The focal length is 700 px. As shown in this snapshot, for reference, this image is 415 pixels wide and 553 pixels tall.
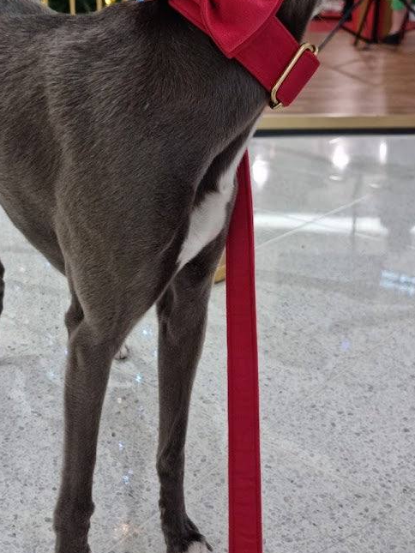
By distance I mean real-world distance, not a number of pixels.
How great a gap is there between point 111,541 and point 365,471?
0.58 m

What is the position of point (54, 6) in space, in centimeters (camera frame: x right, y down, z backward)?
(-97, -172, -432)

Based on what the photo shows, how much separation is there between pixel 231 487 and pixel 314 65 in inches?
24.6

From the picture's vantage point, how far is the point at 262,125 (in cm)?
433

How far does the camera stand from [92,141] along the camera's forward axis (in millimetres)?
977

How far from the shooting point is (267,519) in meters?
1.46

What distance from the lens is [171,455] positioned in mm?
1323

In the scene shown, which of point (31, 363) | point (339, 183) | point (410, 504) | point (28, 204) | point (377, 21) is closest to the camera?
point (28, 204)

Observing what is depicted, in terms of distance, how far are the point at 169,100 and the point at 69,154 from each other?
18 cm

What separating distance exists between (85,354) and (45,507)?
530mm

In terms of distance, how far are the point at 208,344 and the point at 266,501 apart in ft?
2.14

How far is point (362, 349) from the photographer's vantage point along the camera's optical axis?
82.3 inches

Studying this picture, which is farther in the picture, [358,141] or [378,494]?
[358,141]

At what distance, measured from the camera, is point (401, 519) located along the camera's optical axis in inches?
57.9

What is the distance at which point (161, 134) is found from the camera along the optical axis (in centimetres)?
93

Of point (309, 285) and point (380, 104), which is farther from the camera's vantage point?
point (380, 104)

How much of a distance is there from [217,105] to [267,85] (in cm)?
8

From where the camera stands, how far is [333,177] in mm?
3561

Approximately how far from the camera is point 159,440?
134cm

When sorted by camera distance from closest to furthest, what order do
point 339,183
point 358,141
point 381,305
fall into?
1. point 381,305
2. point 339,183
3. point 358,141

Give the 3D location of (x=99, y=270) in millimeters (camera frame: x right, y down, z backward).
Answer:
(-157, -9, -1002)

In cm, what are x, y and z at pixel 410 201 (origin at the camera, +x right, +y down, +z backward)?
(92, -35, -326)

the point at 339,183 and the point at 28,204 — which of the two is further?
the point at 339,183
